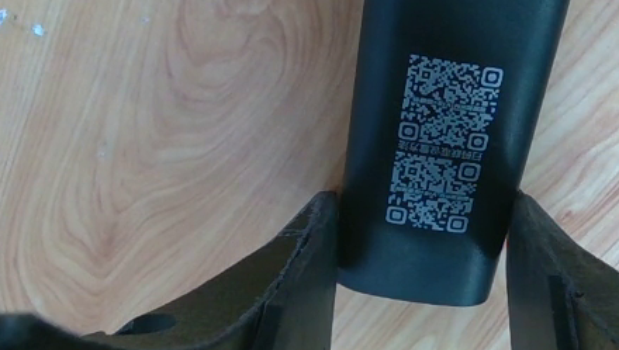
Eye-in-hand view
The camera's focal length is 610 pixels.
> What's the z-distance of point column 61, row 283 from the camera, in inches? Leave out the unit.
7.1
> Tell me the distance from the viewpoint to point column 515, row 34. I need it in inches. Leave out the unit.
4.3
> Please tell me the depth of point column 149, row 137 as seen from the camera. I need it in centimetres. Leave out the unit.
15.2
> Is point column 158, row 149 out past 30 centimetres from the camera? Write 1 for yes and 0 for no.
0
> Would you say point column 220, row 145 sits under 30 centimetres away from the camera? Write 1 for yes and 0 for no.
1
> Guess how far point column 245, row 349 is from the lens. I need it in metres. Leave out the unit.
0.072
